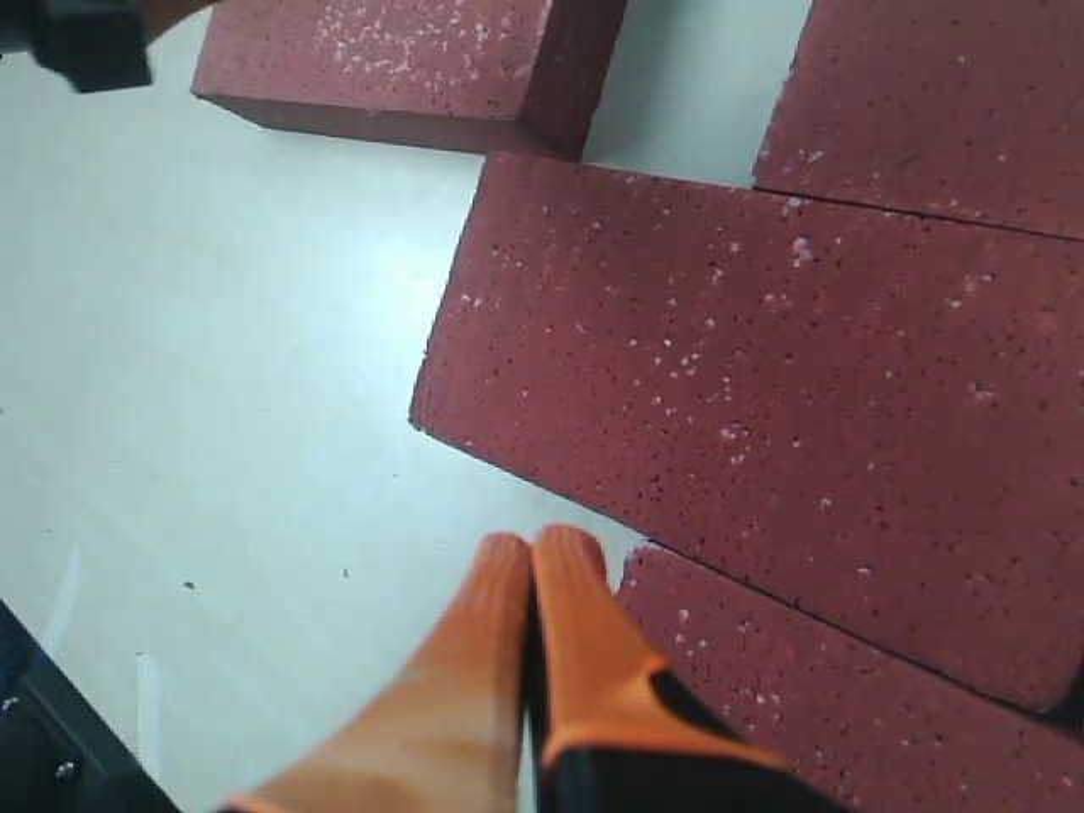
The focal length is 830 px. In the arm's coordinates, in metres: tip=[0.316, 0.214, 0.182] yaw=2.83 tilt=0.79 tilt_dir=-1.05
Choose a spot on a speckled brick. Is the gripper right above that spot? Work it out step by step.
Speckled brick: pixel (825, 397)
Where the gripper would land: (837, 549)
Offset right in the image ≈ -0.002 m
Offset up in the image ≈ 0.043 m
Image right, in the arm's axes = (cos(yaw), sin(yaw)) = (cos(2.83), sin(2.83)) = (-0.952, 0.307)
Image up, in the arm's axes = (-sin(yaw), cos(yaw)) = (-0.307, -0.952)
Move = offset right · image right + offset up · image up = -0.002 · (-0.952, 0.307) + 0.043 · (-0.307, -0.952) = (-0.011, -0.042) m
New position = tip + move = (0.316, 0.214) + (-0.011, -0.042) = (0.305, 0.172) m
Length of the move = √((-0.011)² + (-0.042)²) = 0.043 m
Lined up (within 0.02 m)? 0.043 ≥ 0.02, so no
